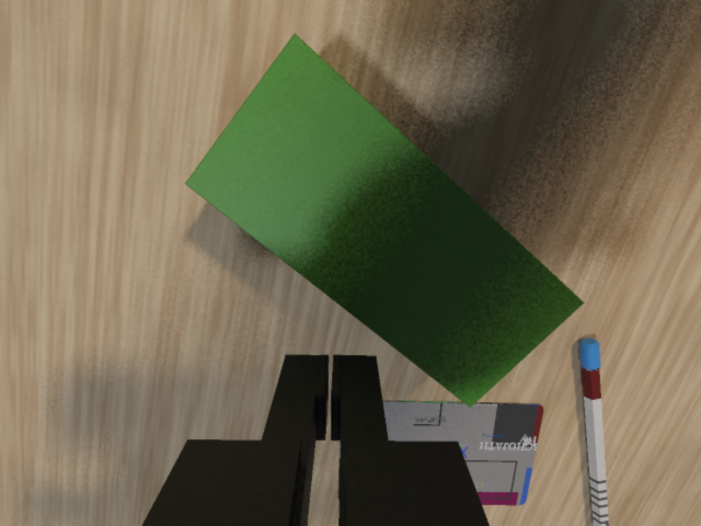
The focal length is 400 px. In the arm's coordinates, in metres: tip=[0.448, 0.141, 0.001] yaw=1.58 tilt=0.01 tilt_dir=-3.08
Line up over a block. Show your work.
Block: pixel (379, 227)
Where the gripper would land: (335, 301)
Error right in the image ≈ 0.013 m
Error up in the image ≈ 0.037 m
Image right, in the arm's axes = (cos(yaw), sin(yaw)) = (cos(1.58), sin(1.58)) = (-0.009, 1.000)
Image up, in the arm's axes = (-sin(yaw), cos(yaw)) = (-1.000, -0.009)
Move = error right × image right + error up × image up = 0.013 × (-0.009, 1.000) + 0.037 × (-1.000, -0.009) = (-0.037, 0.013) m
Target = tip + move = (0.448, 0.141) + (-0.037, 0.013) = (0.411, 0.154) m
Distance to move = √((-0.037)² + 0.013²) = 0.039 m
Lined up already (within 0.02 m)? 0.039 ≥ 0.02, so no
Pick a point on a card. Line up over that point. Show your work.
Card: pixel (482, 438)
Where the gripper would land: (335, 301)
Error right in the image ≈ 0.064 m
Error up in the image ≈ -0.063 m
Image right, in the arm's axes = (cos(yaw), sin(yaw)) = (cos(1.58), sin(1.58)) = (-0.009, 1.000)
Image up, in the arm's axes = (-sin(yaw), cos(yaw)) = (-1.000, -0.009)
Move = error right × image right + error up × image up = 0.064 × (-0.009, 1.000) + (-0.063) × (-1.000, -0.009) = (0.062, 0.065) m
Target = tip + move = (0.448, 0.141) + (0.062, 0.065) = (0.510, 0.206) m
Distance to move = √(0.062² + 0.065²) = 0.090 m
Lined up already (within 0.02 m)? 0.090 ≥ 0.02, so no
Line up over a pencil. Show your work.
Pencil: pixel (594, 429)
Where the gripper would land: (335, 301)
Error right in the image ≈ 0.108 m
Error up in the image ≈ -0.052 m
Image right, in the arm's axes = (cos(yaw), sin(yaw)) = (cos(1.58), sin(1.58)) = (-0.009, 1.000)
Image up, in the arm's axes = (-sin(yaw), cos(yaw)) = (-1.000, -0.009)
Move = error right × image right + error up × image up = 0.108 × (-0.009, 1.000) + (-0.052) × (-1.000, -0.009) = (0.051, 0.108) m
Target = tip + move = (0.448, 0.141) + (0.051, 0.108) = (0.499, 0.249) m
Distance to move = √(0.051² + 0.108²) = 0.119 m
Lined up already (within 0.02 m)? 0.119 ≥ 0.02, so no
